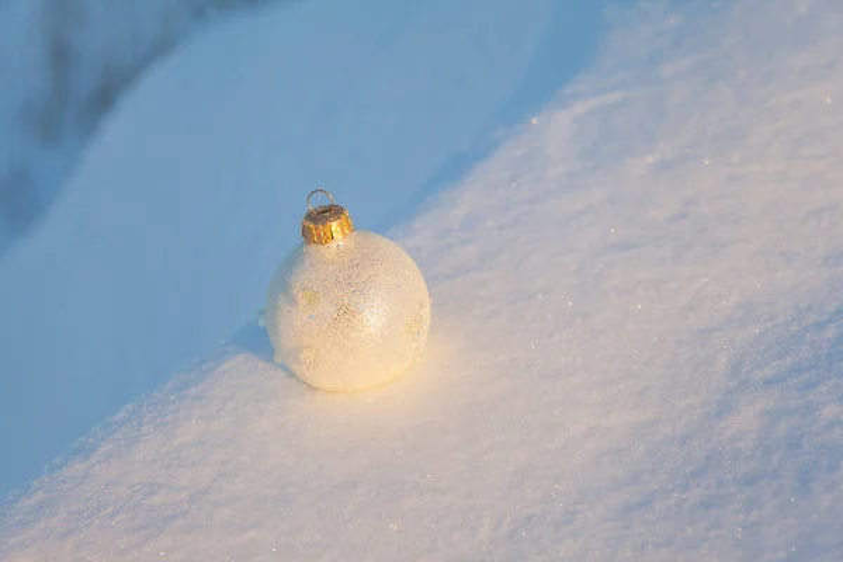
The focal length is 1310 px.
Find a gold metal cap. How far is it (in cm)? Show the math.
Position in the image: (325, 222)
Edge pixels: (302, 228), (350, 217)
Size in the image = √((350 - 302)² + (228 - 217)²) = 49 px
Physical size ≈ 1.9 cm
Distance from the camera = focal length · physical size / size in the image = 1310 · 1.9 / 49 = 50.8 cm
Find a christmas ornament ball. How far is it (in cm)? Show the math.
Position in the image: (346, 305)
Edge pixels: (319, 190), (366, 388)
Size in the image = √((366 - 319)² + (388 - 190)²) = 204 px
Physical size ≈ 8.1 cm
Distance from the camera = focal length · physical size / size in the image = 1310 · 8.1 / 204 = 52.0 cm
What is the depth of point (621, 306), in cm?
58.3
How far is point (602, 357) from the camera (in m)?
0.554
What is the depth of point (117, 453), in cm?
54.1
